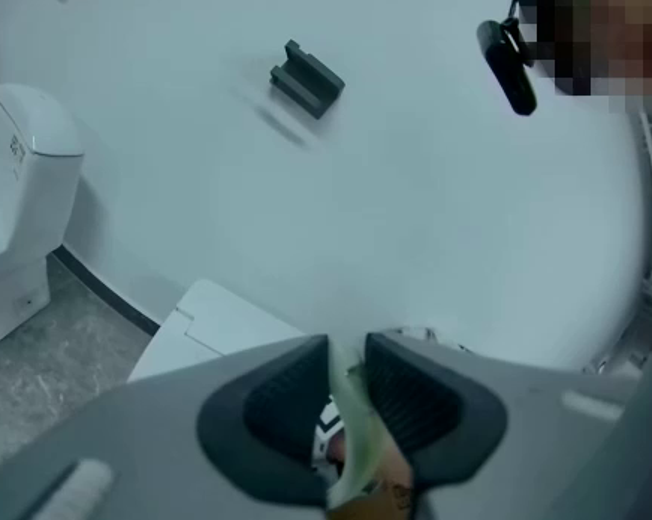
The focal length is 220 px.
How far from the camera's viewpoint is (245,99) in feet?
1.623

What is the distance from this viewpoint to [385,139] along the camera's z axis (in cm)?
56.0

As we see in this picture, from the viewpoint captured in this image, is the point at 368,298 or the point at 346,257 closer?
the point at 346,257

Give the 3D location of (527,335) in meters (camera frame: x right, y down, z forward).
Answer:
(1.140, 0.484, 1.013)

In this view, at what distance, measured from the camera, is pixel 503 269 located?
781 millimetres

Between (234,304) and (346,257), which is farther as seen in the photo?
(346,257)

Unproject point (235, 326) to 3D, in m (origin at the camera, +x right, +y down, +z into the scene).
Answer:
(-0.226, 0.170, 0.550)

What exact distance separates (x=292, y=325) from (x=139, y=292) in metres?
0.580

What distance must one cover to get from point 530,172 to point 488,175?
0.223m

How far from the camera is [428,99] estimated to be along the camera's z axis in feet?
1.671

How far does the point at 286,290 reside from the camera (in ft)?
2.456

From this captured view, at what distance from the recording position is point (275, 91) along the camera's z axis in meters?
0.492

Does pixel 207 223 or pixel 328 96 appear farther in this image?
pixel 207 223

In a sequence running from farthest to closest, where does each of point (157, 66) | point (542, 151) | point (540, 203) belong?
point (540, 203) → point (542, 151) → point (157, 66)

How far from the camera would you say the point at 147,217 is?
0.610 metres

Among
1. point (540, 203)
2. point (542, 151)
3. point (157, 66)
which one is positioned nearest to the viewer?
point (157, 66)

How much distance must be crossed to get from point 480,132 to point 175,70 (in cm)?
95.2

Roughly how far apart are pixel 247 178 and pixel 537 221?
1113 mm

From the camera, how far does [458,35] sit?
1.351 ft

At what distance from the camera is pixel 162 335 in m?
0.400

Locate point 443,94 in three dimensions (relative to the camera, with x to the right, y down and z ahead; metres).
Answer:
(0.347, -0.483, 0.502)

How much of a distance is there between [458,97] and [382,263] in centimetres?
58.9

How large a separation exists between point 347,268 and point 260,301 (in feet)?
1.032
